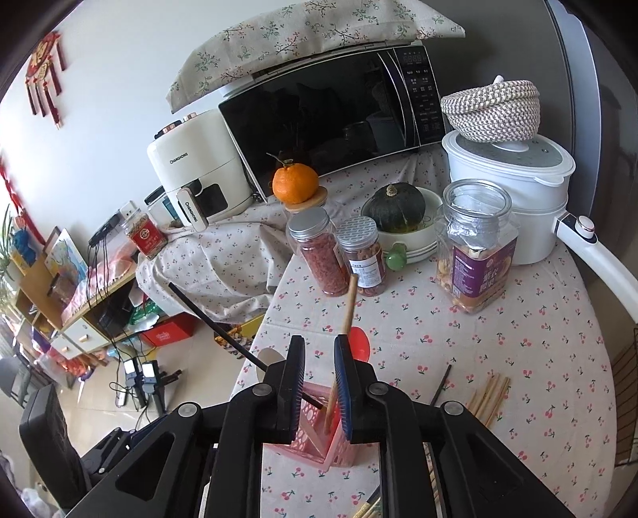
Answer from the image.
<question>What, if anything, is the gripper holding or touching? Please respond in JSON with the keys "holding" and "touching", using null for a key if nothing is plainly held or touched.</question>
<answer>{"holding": null, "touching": null}</answer>
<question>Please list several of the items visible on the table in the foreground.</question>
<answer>Lidded jars, dark green squash, bowl, white cooker, pink basket, chopsticks</answer>
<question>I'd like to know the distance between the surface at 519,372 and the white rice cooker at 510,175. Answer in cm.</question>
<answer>The Euclidean distance from the surface at 519,372 to the white rice cooker at 510,175 measures 26.2 centimetres.</answer>
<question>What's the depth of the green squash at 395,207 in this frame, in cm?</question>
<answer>From the viewpoint of this photo, the green squash at 395,207 is 39.0 centimetres away.</answer>
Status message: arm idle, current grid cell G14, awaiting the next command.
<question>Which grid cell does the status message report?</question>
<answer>Grid cell G14</answer>
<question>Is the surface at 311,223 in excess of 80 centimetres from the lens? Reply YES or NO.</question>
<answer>NO</answer>
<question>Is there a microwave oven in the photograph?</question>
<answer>Yes, a microwave oven is visible.</answer>
